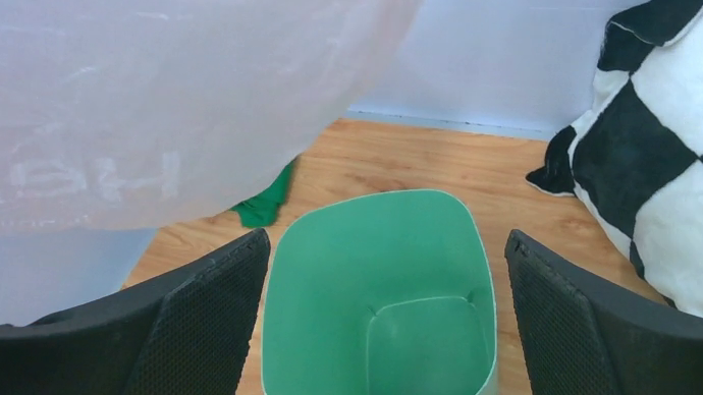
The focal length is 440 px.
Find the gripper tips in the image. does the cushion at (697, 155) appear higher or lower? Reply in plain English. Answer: The cushion at (697, 155) is higher in the image.
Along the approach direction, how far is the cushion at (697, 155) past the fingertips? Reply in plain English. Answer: The forward distance from the fingertips along the gripper's axis to the cushion at (697, 155) is 23.0 cm.
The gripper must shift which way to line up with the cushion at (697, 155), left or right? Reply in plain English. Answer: To bring the tool in line with the cushion at (697, 155), nudge it right.
